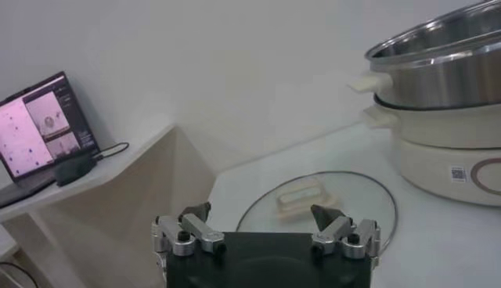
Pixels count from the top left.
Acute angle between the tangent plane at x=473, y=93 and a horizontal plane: 89 degrees
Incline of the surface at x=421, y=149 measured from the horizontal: 85 degrees
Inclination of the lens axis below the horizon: 20 degrees
